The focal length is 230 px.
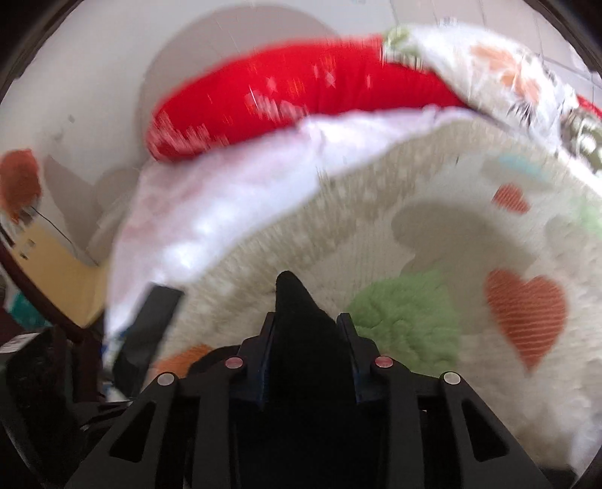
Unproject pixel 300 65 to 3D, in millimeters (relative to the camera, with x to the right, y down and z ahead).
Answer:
(-13, -414, 367)

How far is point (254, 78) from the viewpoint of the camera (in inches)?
15.67

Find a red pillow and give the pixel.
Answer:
[301,90]

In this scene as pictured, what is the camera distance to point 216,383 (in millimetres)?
67

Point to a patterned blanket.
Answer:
[526,86]

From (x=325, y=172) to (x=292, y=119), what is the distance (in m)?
0.267

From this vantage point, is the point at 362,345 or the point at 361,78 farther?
the point at 361,78

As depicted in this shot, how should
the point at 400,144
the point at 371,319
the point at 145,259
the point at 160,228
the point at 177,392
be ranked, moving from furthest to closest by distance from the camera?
the point at 160,228, the point at 145,259, the point at 400,144, the point at 371,319, the point at 177,392

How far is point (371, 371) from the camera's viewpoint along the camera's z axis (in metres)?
0.077

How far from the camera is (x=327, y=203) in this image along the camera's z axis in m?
0.265

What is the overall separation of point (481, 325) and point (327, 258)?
0.484ft

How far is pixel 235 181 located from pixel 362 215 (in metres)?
0.277

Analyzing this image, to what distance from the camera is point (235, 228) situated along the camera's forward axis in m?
0.294

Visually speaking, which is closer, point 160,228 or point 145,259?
point 145,259

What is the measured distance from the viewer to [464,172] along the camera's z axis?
8.55 inches

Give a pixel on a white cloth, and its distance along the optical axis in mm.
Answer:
(225, 180), 431 mm

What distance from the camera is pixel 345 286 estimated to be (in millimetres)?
191

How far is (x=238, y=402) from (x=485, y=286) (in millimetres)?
186

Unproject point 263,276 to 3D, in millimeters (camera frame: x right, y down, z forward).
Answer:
(-43, 17, 226)

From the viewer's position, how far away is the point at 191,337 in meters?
0.207

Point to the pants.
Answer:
[297,319]
